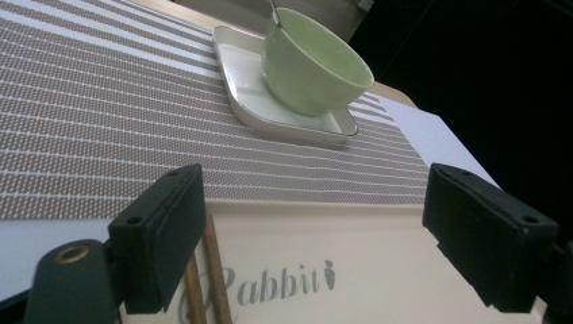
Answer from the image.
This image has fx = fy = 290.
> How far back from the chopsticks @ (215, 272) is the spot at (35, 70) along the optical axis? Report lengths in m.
Close to 0.03 m.
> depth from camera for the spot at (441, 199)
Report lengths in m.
Close to 0.09 m.
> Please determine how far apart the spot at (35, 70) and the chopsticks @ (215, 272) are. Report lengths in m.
Estimated: 0.17 m.
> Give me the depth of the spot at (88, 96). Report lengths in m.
Around 0.19 m.
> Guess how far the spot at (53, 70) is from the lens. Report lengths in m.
0.19 m.
